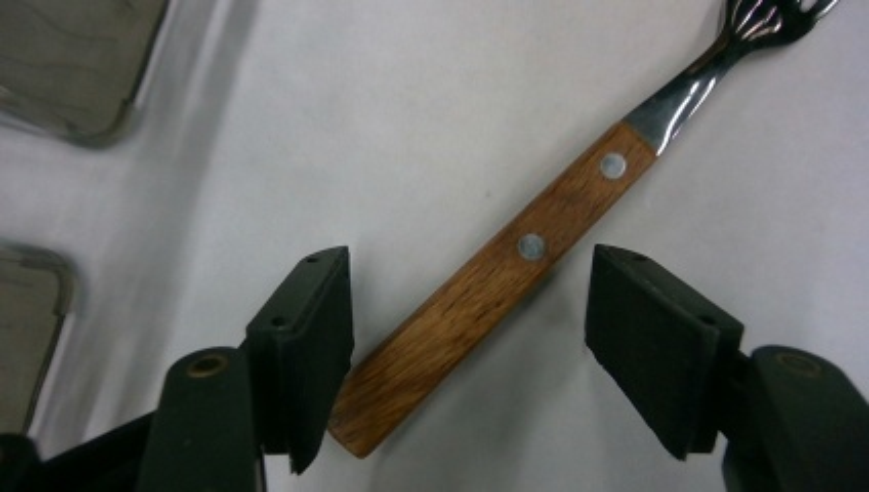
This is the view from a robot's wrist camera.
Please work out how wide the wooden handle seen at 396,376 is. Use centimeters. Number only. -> 1.4
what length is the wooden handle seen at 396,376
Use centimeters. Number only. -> 9.8
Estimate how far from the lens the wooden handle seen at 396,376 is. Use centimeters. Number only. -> 9.9
